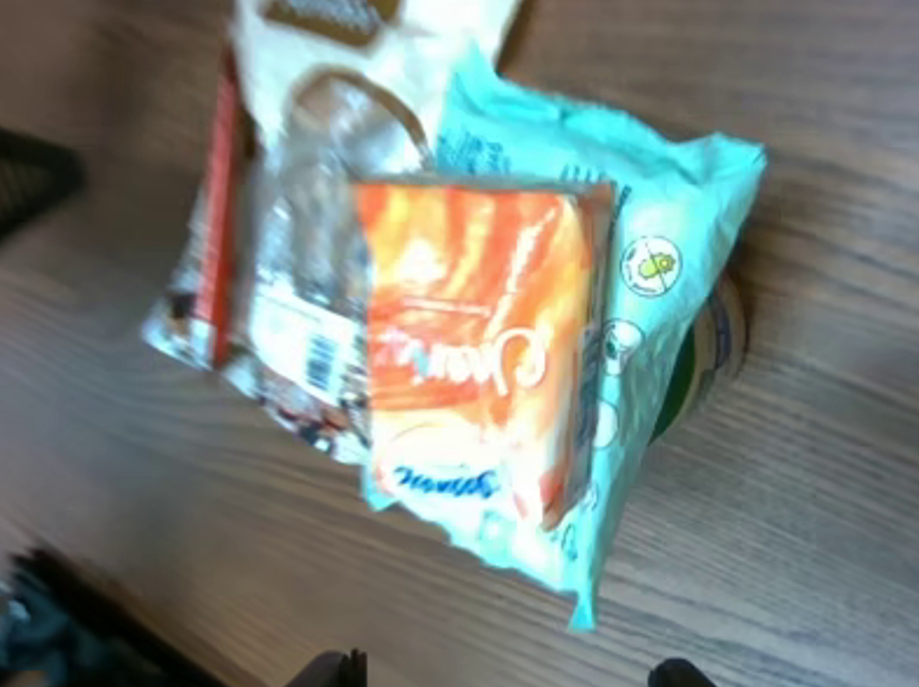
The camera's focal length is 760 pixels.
As the image shows it, is the packet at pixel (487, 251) left or right of the barcode? right
Check this for me: is the packet wider than 5 in? (Y/N) N
In camera depth, does carrying the packet to the barcode take it farther from the lens or closer to the lens? farther
